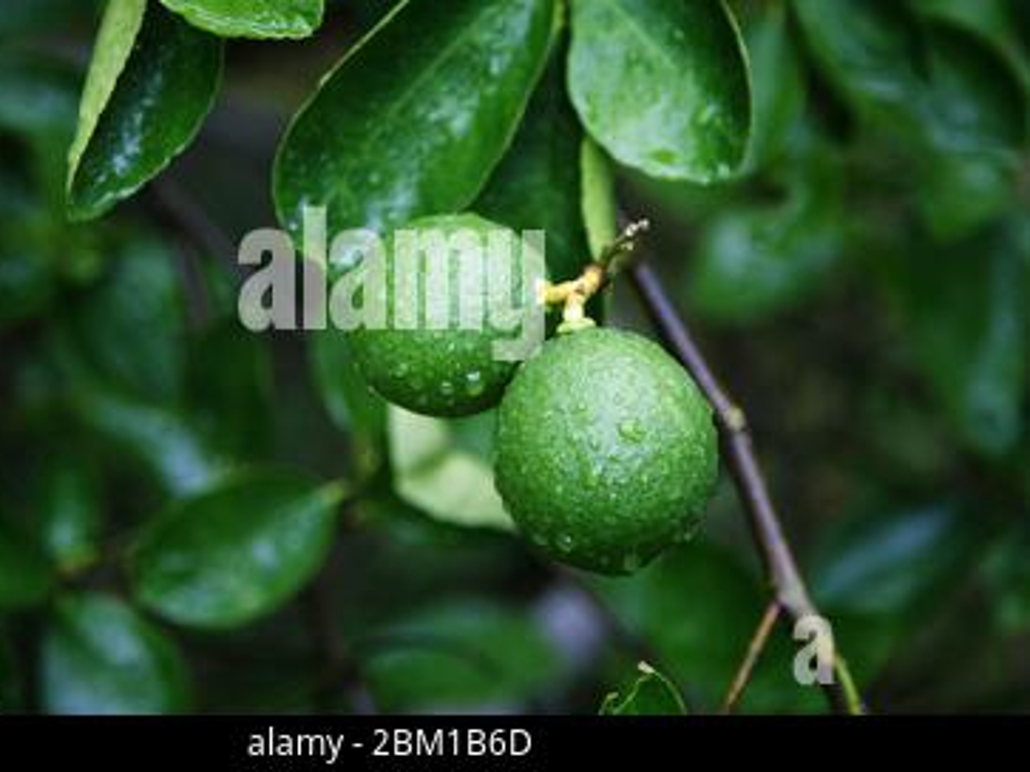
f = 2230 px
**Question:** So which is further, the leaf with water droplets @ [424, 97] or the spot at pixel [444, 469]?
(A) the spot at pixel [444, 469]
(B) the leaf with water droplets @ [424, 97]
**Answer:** A

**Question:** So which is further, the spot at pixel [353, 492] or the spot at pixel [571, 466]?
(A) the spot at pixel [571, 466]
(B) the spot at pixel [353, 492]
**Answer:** B

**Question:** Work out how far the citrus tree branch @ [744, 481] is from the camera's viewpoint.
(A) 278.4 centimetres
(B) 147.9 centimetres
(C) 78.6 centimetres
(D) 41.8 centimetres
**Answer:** D

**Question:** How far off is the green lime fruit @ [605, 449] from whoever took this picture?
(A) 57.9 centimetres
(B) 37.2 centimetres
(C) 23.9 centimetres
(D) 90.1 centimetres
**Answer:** B

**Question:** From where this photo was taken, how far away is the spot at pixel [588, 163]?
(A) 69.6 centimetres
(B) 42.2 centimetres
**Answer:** B

